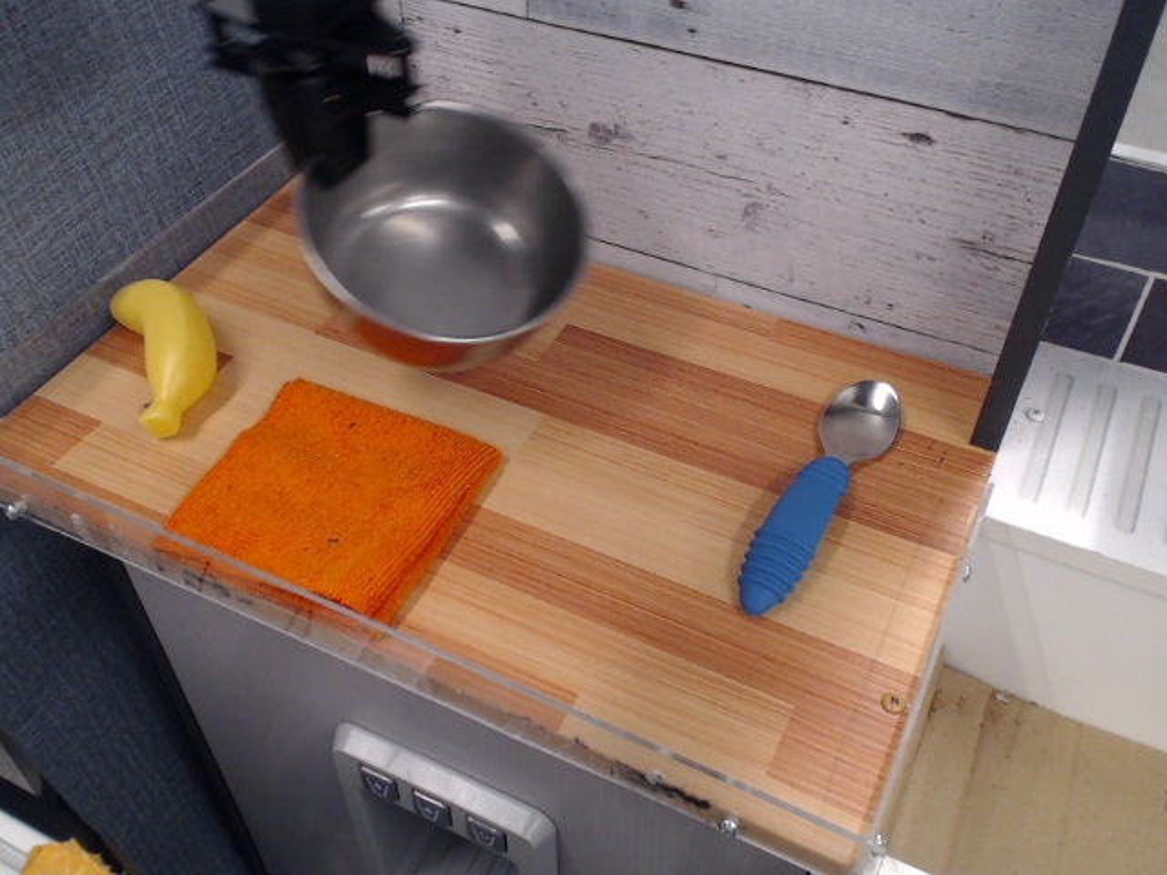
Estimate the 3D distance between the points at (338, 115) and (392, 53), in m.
0.040
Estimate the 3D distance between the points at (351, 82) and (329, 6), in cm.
2.8
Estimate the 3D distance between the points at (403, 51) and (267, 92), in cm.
6.8
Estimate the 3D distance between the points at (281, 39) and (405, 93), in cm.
5.0
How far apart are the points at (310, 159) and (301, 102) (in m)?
0.024
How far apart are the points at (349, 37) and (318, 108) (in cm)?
3.2
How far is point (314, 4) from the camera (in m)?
0.401
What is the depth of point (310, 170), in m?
0.457
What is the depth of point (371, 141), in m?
0.454
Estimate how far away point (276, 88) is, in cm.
42.6
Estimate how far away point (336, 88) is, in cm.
41.7
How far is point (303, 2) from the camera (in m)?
0.396
